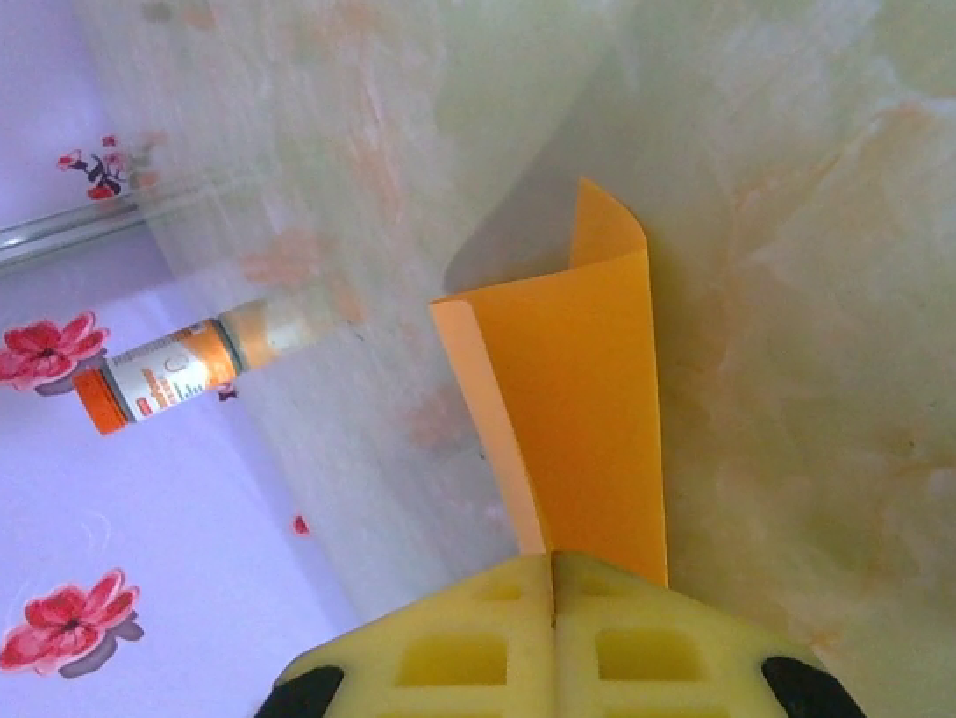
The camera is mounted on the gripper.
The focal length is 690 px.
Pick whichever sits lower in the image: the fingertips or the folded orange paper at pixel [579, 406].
The fingertips are lower in the image.
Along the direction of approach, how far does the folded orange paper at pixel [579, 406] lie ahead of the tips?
I'd say 2.1 centimetres.
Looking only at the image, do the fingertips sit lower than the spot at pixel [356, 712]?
No.
